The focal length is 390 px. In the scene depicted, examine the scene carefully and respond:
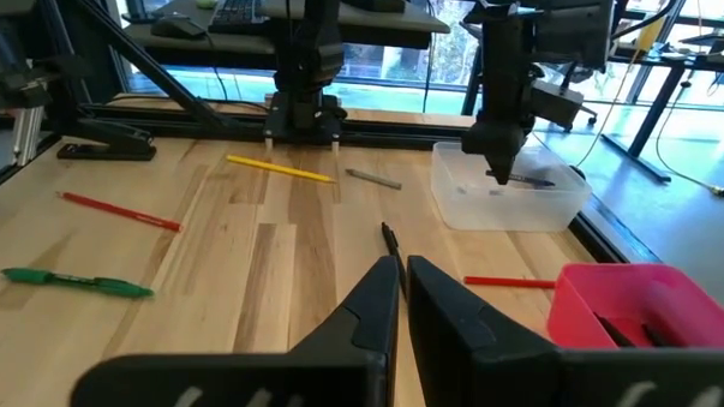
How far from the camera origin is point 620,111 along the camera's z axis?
3.547 meters

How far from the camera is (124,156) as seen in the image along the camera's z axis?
0.543 meters

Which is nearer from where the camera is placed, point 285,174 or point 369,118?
point 285,174

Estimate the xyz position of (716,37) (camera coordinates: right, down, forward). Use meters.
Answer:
(2.096, -0.982, 2.244)

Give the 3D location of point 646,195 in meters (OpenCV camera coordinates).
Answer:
(1.792, -0.053, 2.392)

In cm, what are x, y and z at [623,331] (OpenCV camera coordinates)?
(25.4, 12.5, 36.9)

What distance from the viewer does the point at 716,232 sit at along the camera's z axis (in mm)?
2107

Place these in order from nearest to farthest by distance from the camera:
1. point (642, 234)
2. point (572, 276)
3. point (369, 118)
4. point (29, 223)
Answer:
point (572, 276), point (29, 223), point (369, 118), point (642, 234)

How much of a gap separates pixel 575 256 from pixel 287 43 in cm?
49.3

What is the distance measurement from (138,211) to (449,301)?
0.470 m

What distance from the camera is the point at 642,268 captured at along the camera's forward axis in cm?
36.3

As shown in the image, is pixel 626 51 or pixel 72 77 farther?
pixel 626 51

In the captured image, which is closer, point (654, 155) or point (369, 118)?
point (369, 118)

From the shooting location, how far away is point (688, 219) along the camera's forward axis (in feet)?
7.227

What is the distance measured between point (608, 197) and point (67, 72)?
103.49 inches

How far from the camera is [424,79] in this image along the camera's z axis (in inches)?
136.61

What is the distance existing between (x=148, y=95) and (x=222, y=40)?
0.273 metres

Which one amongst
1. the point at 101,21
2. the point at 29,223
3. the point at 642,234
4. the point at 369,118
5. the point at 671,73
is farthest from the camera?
the point at 671,73

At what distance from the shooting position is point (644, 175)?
2.618m

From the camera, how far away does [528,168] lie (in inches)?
22.81

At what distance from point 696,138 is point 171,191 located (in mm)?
4366

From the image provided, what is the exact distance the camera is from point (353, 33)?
36.77 inches

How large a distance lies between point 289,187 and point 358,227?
0.122 meters
